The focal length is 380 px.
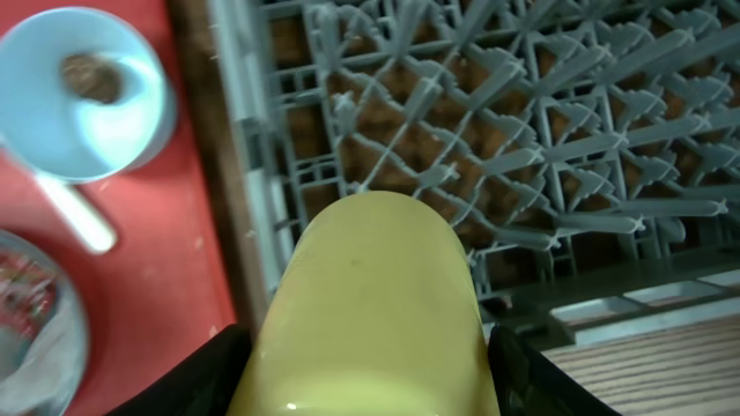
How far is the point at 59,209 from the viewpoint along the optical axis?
11.76 inches

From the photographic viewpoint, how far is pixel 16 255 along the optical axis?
27.8 cm

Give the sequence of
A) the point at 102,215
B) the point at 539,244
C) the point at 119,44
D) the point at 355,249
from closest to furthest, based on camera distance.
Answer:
the point at 355,249
the point at 539,244
the point at 119,44
the point at 102,215

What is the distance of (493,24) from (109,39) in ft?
0.958

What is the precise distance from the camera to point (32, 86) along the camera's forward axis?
0.879ft

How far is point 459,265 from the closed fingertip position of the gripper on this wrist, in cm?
4.3

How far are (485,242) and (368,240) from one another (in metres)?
0.214

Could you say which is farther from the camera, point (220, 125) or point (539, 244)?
point (220, 125)

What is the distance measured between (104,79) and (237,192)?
126 millimetres

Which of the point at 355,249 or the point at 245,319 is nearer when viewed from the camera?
the point at 355,249

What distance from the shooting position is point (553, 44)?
293 millimetres

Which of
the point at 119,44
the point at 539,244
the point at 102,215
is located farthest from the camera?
the point at 102,215

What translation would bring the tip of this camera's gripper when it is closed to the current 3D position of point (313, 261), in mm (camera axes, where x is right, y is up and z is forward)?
(-14, 20, 8)

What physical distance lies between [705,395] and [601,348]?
9.6 cm

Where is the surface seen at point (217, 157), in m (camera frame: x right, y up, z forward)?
(-0.121, 0.040, 0.305)

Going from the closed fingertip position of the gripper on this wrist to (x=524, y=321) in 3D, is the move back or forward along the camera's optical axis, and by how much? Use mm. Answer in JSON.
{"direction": "forward", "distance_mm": 148}

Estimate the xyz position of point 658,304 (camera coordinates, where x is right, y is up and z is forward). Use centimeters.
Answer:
(18.9, -6.3, 24.0)

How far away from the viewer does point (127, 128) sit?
29.8 cm

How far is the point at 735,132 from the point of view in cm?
29.7

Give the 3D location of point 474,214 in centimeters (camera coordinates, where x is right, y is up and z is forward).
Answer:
(8.6, -0.6, 29.8)

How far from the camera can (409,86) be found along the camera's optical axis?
0.305m

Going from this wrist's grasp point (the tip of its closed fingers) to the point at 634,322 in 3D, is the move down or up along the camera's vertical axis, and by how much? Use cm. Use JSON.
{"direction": "down", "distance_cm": 3.6}

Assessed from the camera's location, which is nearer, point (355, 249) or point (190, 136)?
point (355, 249)

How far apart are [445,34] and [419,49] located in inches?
0.97

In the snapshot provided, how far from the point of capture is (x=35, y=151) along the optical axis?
26.6 cm

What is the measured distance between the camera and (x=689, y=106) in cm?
29.6

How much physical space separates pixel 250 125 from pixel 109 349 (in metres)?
0.235
